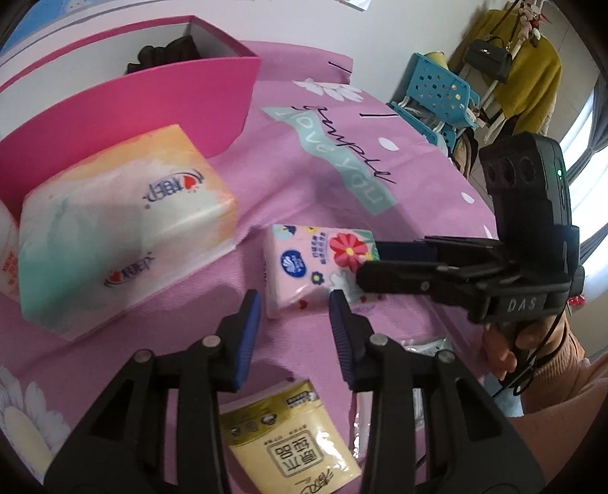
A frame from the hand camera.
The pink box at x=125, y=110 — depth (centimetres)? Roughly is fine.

Estimated at 10 centimetres.

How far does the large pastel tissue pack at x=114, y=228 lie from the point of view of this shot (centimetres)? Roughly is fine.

8 centimetres from the camera.

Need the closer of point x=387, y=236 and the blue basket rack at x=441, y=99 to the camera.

Point x=387, y=236 is in front.

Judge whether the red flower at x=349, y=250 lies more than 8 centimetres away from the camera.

yes

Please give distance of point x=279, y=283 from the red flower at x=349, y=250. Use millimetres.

Straight line: 50 millimetres.

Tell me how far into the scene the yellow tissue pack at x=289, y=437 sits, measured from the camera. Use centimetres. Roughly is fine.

Somewhere near 8 centimetres.

